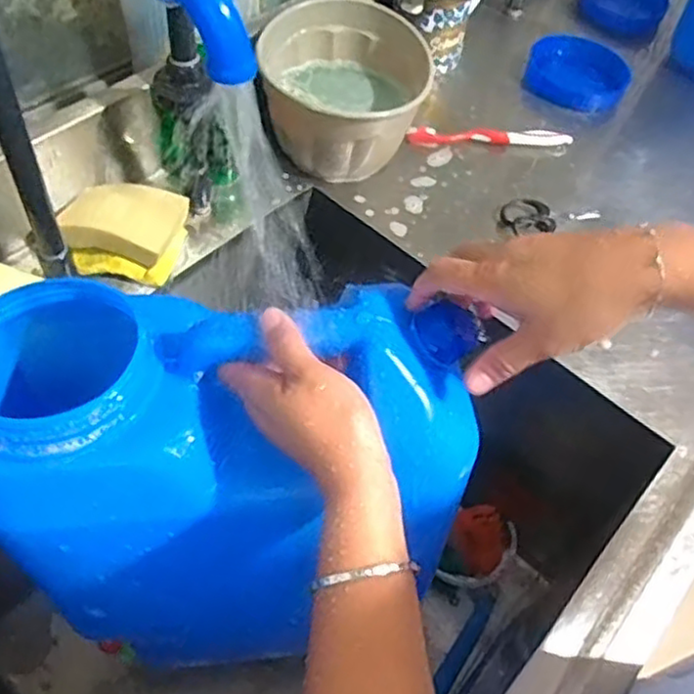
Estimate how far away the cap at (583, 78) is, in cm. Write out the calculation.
Opposite edges: (527, 58), (627, 88)
True size across the line of sight: about 12.7 cm
Apparent size = sqrt((627 - 527)^2 + (88 - 58)^2) = 104 px
Focal length: about 690 px
Depth = focal length * true size / apparent size = 690 * 12.7 / 104 = 84.3 cm
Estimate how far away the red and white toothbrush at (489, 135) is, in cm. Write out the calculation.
Opposite edges: (405, 136), (572, 140)
True size across the line of sight: about 18.4 cm
Apparent size = sqrt((572 - 405)^2 + (140 - 136)^2) = 167 px
Depth = focal length * true size / apparent size = 690 * 18.4 / 167 = 76.0 cm
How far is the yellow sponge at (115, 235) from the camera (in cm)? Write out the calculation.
Opposite edges: (56, 219), (187, 219)
True size across the line of sight: about 11.8 cm
Apparent size = 187 - 56 = 131 px
Depth = focal length * true size / apparent size = 690 * 11.8 / 131 = 62.2 cm
